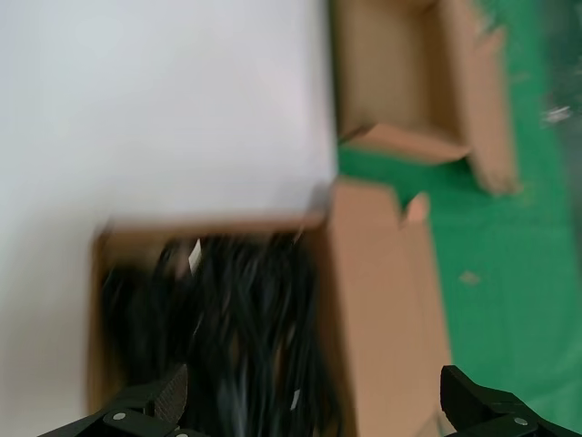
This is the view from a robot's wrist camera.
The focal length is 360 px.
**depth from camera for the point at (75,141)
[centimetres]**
27.1 cm from the camera.

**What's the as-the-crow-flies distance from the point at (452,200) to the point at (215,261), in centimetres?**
Approximately 39.1 cm.

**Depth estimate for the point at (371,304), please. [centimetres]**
The depth is 37.1 cm.

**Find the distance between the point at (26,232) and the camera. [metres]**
0.246 m from the camera.

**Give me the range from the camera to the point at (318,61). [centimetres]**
42.6 cm, roughly.

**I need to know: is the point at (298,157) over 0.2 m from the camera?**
Yes

